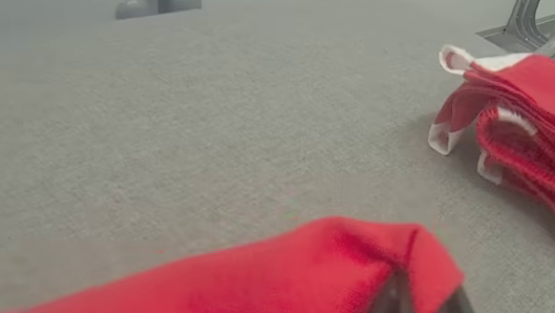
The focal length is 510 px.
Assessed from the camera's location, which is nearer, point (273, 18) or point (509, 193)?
point (509, 193)

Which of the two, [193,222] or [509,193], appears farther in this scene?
[509,193]

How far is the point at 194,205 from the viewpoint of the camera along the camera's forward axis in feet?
0.804

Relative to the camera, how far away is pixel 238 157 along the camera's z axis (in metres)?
0.281

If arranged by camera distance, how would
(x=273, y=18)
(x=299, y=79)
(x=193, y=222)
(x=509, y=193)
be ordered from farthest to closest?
(x=273, y=18)
(x=299, y=79)
(x=509, y=193)
(x=193, y=222)

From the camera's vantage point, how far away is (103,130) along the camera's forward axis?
28.3 cm

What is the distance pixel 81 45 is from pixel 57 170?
0.127 m

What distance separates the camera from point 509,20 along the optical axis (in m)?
1.369

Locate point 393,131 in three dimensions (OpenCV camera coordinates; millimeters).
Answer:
(73, -17, 333)

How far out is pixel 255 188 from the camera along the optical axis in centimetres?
26.1

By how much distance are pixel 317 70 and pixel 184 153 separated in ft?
0.463

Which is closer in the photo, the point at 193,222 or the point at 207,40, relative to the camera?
the point at 193,222

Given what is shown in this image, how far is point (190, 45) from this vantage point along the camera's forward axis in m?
0.378

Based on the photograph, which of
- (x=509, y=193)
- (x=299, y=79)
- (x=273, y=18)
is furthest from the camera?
(x=273, y=18)

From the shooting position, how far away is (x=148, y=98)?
31.3 cm

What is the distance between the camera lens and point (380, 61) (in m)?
0.420

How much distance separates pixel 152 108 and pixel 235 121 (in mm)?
41

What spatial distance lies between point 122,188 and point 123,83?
0.093 m

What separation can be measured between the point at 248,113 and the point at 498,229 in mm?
156

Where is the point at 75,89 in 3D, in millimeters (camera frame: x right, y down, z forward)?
(-99, -31, 311)

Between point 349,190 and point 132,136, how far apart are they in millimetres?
106

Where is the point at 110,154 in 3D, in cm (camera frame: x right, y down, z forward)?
(-7.2, 0.1, 26.6)

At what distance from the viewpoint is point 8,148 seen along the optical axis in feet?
0.857
